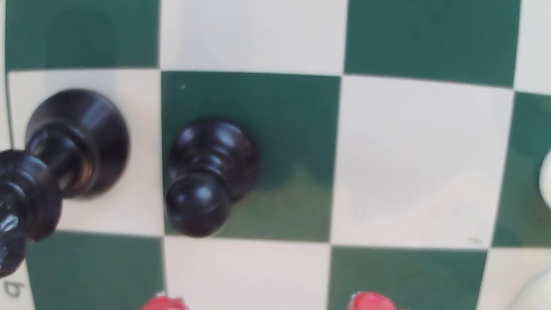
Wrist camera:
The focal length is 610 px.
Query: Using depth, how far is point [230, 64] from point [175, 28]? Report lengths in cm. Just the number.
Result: 1.4
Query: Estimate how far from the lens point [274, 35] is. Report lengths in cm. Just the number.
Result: 11.8
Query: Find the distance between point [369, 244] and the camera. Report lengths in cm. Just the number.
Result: 13.1
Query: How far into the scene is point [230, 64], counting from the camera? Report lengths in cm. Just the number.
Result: 12.0
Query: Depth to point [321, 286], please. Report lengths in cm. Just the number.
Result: 13.5
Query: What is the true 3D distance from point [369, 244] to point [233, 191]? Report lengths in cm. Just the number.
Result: 3.4
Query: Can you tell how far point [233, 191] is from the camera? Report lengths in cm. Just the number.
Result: 11.7
